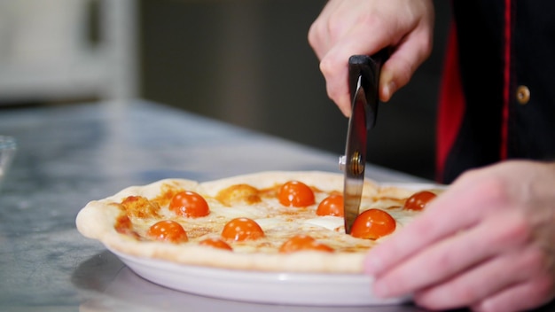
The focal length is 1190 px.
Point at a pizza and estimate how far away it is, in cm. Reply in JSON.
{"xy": [252, 222], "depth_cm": 86.0}
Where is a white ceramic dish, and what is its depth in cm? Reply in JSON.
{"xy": [266, 282], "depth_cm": 75.3}
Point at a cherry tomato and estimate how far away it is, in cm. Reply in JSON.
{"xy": [303, 245], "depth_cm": 79.0}
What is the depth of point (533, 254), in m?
0.717
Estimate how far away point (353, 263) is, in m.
0.739
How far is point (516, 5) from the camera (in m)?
1.138
